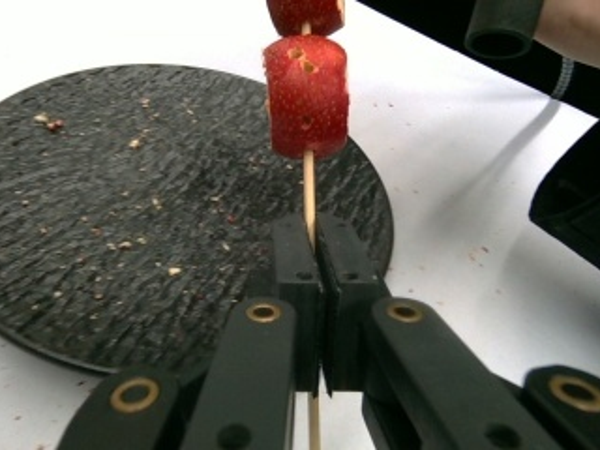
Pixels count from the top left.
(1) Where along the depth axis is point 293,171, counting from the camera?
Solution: about 9 inches
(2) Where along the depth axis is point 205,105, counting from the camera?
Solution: about 10 inches
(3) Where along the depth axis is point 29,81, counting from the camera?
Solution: about 10 inches
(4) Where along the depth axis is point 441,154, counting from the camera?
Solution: about 12 inches
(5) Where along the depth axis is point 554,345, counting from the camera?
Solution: about 8 inches
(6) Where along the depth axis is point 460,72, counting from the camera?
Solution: about 17 inches
